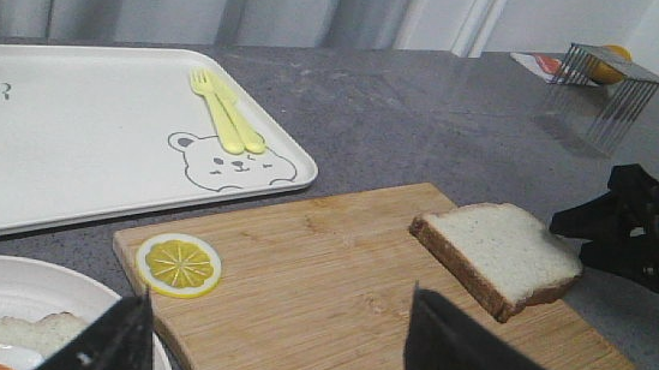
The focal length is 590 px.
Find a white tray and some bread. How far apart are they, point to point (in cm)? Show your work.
White tray: pixel (61, 135), depth ≈ 50.6 cm
Bread: pixel (501, 252), depth ≈ 49.4 cm
Difference across the image ≈ 38.5 cm
Depth difference = 50.6 − 49.4 = 1.2 cm
Total distance = √(difference across the image² + depth difference²) = √(38.5² + 1.2²) = 38.5 cm
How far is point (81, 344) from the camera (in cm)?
9.1
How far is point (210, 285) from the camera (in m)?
0.388
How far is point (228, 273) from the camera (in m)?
0.407
